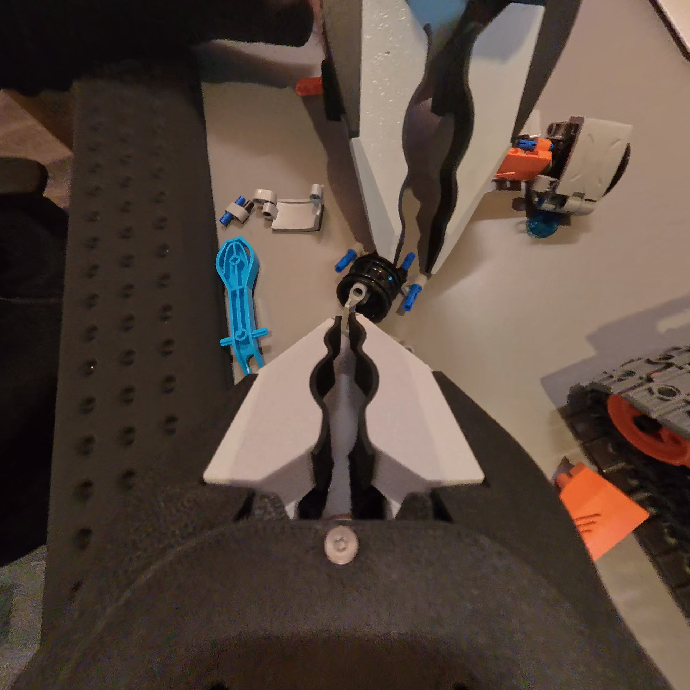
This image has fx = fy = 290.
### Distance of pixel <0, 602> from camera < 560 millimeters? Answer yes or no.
No.

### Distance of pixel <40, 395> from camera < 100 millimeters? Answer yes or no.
No.

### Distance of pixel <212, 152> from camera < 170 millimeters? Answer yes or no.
No.

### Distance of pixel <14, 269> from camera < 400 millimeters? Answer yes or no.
Yes.

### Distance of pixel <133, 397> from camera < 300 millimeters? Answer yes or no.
Yes.

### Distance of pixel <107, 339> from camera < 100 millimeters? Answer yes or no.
No.

